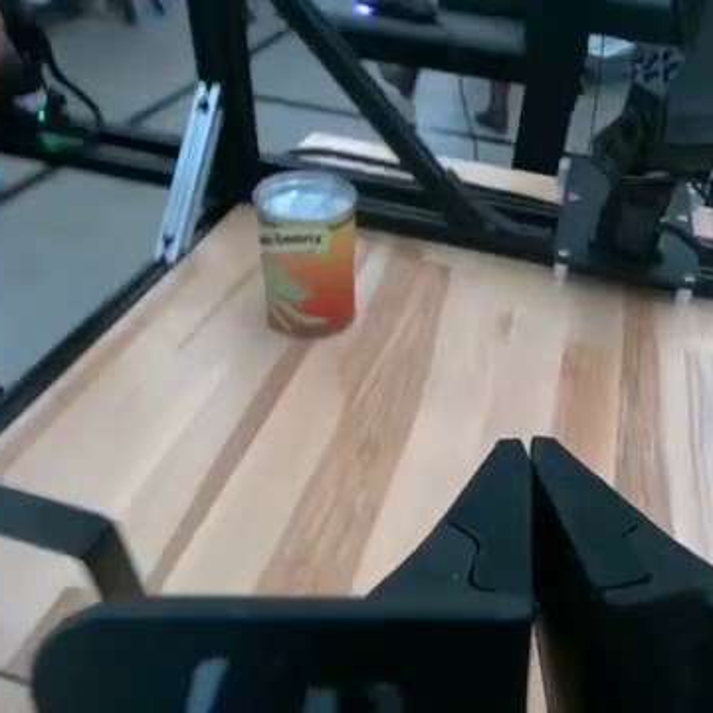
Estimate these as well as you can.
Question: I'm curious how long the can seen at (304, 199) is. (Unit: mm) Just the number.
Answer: 113

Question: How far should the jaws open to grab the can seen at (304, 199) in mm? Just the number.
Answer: 62

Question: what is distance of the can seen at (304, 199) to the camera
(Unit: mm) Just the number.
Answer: 427

